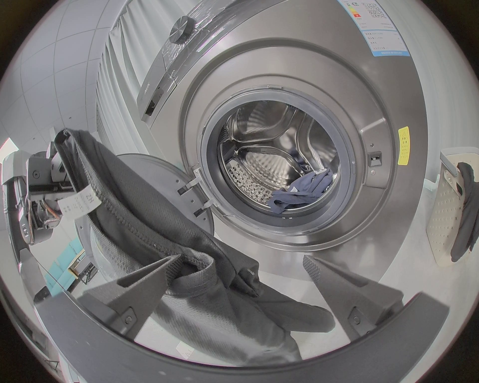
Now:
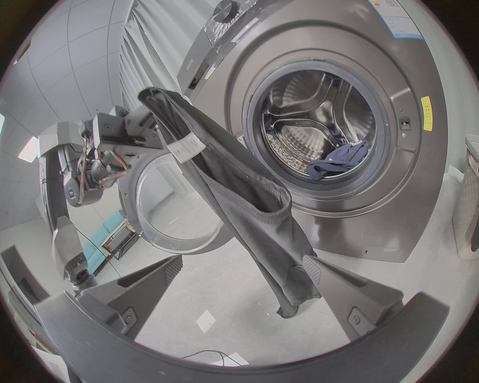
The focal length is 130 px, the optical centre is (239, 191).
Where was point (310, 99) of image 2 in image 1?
[275, 126]
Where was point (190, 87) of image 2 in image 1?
[147, 113]
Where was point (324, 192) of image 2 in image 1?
[287, 228]
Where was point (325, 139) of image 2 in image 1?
[290, 166]
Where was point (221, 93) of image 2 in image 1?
[176, 121]
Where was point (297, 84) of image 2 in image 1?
[262, 109]
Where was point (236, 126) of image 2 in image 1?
[191, 157]
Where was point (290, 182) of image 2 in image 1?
[249, 217]
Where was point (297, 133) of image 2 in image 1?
[261, 158]
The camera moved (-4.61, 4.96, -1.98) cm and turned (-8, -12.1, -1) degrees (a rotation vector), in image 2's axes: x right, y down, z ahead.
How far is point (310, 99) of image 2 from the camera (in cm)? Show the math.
Match in image 1: (275, 126)
Lens distortion: too large to triangulate
Depth: about 38.9 cm
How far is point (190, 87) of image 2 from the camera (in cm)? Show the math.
Match in image 1: (147, 113)
Lens distortion: too large to triangulate
Depth: about 32.8 cm
